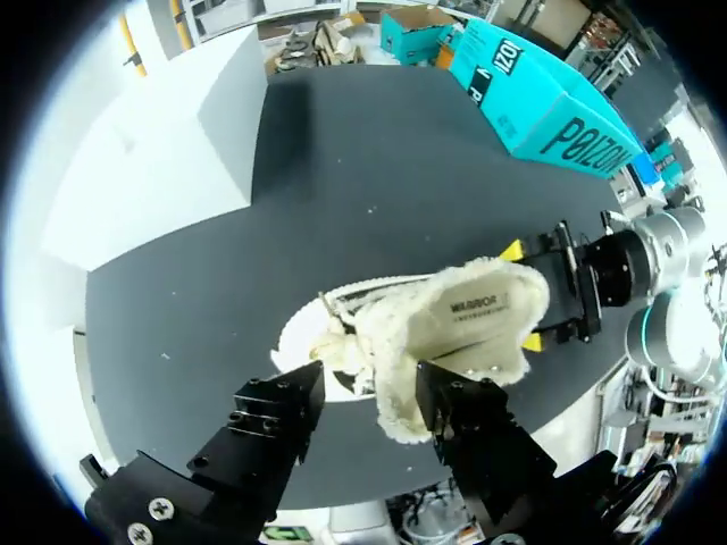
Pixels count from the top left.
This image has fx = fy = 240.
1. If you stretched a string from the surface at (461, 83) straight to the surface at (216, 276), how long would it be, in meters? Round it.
Around 0.54 meters, point to point.
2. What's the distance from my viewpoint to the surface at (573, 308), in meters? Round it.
I'd estimate 0.26 meters.
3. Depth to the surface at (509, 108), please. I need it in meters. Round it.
0.26 meters from the camera.
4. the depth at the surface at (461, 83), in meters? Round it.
0.34 meters from the camera.
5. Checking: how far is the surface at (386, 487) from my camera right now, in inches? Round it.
Estimated at 7 inches.
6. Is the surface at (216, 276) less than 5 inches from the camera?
No
